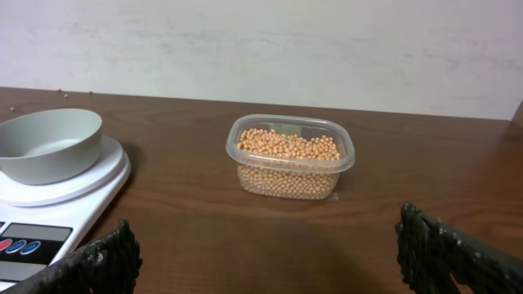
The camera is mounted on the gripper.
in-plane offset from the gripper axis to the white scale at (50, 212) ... left: 226 mm, down: 112 mm
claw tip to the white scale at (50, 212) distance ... 296 mm
